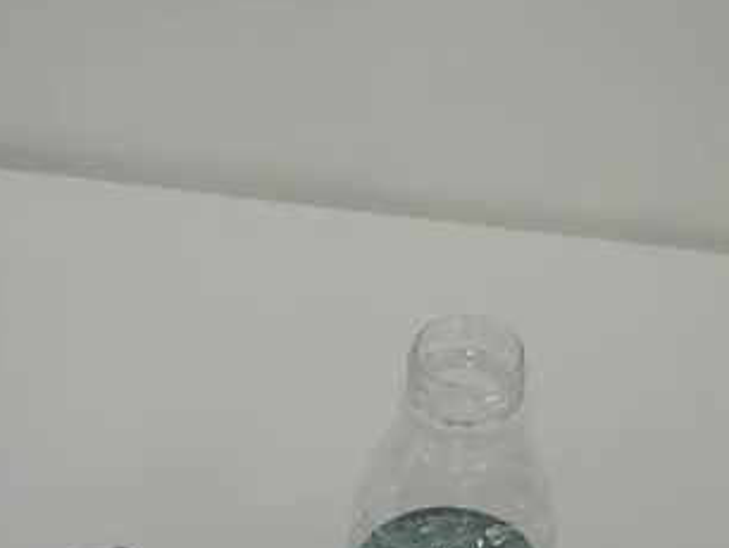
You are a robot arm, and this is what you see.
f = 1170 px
[request] between the point at (22, 329) and the point at (129, 206) which is further from camera
Reply in plain English.
[reply] Probably the point at (129, 206).
[request] Estimate the distance between the camera and the point at (572, 411). Reply in plain English.
[reply] That's 52.0 centimetres.
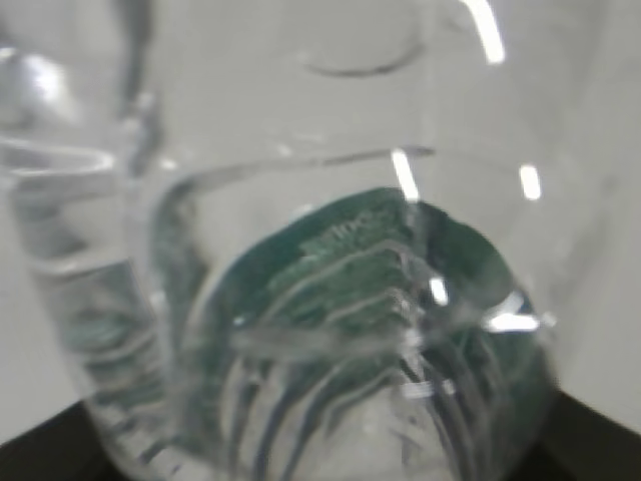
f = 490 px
[request] between the point at (564, 430) and the point at (113, 84) which is further from camera
Reply in plain English.
[reply] Probably the point at (113, 84).
[request] Estimate the distance between the camera and the point at (15, 123). Reply in plain English.
[reply] That's 28.5 centimetres.
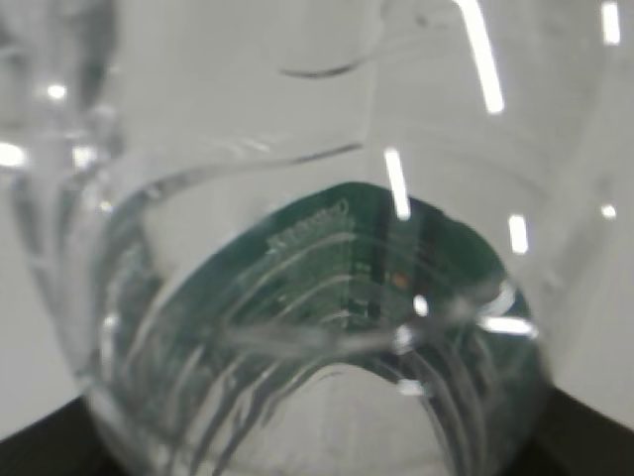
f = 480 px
[request] between the point at (30, 370) and the point at (94, 432) which is further from camera
Reply in plain English.
[reply] Probably the point at (30, 370).
[request] Estimate the distance between the camera and the point at (9, 381). Reply in plain English.
[reply] That's 34.4 centimetres.
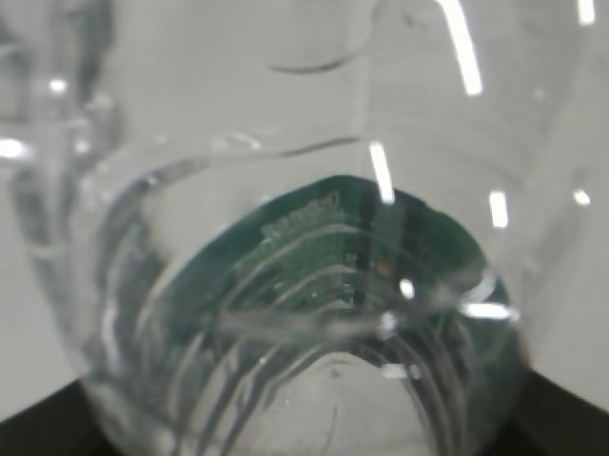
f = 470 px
[request] between the point at (85, 410) and the point at (31, 361) which is further from camera
Reply in plain English.
[reply] Probably the point at (31, 361).
[request] Estimate the distance between the camera and the point at (12, 313). Reply in plain English.
[reply] That's 31.0 centimetres.
